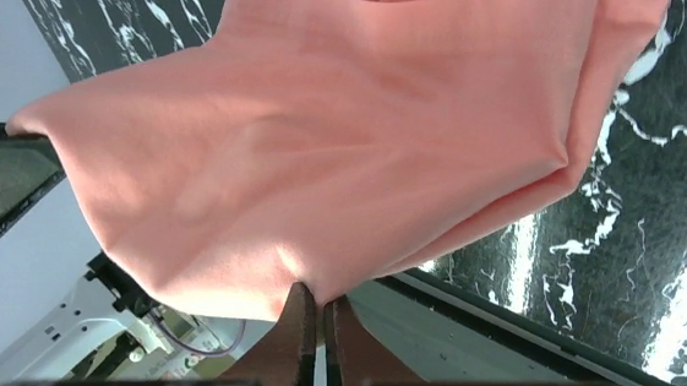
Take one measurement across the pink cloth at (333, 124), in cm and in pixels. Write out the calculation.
Real size ≈ 24.6 cm
Edges: (9, 124), (600, 124)
Size in the image = 600 − 9 = 591 px
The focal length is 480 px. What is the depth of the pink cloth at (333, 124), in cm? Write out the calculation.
Distance from the camera = focal length × real size / size in the image = 480 × 24.6 / 591 = 20.0 cm
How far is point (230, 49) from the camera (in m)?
0.248
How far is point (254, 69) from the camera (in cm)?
23.0
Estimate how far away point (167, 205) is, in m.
0.209
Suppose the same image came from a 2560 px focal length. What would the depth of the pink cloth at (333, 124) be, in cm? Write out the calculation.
Distance from the camera = focal length × real size / size in the image = 2560 × 24.6 / 591 = 106.6 cm
